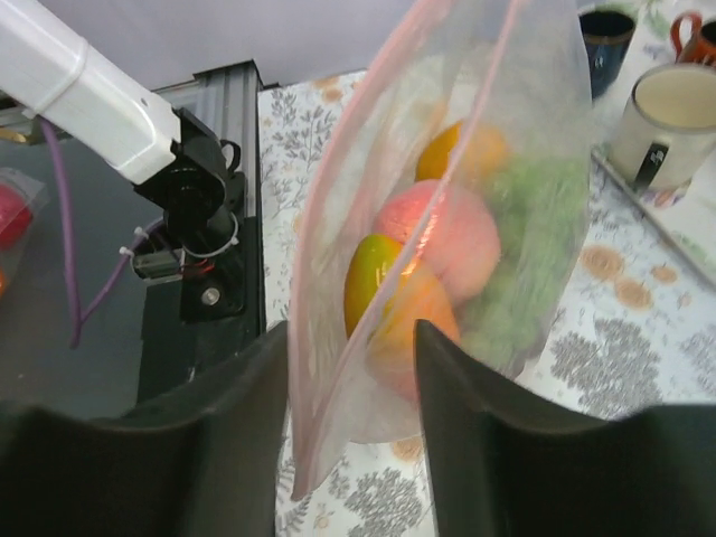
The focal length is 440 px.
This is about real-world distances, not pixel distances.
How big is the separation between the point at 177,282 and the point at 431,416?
425 mm

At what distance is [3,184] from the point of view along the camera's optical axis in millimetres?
513

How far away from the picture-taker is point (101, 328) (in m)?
0.467

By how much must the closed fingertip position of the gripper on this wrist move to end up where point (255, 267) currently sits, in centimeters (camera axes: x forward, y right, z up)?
(32.6, -11.0, 2.5)

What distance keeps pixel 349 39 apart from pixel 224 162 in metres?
0.361

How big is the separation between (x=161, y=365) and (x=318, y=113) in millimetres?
375

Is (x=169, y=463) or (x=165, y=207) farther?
(x=165, y=207)

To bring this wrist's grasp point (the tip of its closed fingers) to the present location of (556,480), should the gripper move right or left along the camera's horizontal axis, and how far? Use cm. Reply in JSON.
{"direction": "right", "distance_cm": 2.5}

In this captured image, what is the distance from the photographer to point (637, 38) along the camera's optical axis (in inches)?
22.69

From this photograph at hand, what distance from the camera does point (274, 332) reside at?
0.128 metres

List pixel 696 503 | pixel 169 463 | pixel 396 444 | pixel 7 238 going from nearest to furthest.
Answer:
pixel 696 503
pixel 169 463
pixel 396 444
pixel 7 238

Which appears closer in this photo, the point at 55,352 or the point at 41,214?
the point at 55,352

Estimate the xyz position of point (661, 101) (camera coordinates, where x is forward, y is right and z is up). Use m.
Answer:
(0.419, 0.293, 0.166)

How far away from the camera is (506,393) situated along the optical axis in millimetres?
85

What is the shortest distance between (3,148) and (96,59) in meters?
0.482

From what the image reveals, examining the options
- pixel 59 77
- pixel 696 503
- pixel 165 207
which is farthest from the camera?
pixel 165 207

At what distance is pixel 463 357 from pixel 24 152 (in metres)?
0.775

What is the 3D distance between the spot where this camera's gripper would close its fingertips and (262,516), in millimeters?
64

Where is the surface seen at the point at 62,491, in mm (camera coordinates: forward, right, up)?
(39, -27, -20)

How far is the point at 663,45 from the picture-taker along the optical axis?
1.845 ft

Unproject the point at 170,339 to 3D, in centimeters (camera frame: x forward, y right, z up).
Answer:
(44.6, -19.1, -6.7)

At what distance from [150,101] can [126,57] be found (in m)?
0.364

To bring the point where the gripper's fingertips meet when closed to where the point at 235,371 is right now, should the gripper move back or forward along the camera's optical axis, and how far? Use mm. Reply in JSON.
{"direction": "back", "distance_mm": 53}

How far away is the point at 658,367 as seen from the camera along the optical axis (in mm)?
369

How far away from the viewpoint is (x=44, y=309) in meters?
0.490

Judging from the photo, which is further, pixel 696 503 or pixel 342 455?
pixel 342 455

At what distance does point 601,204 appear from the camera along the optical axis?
458mm
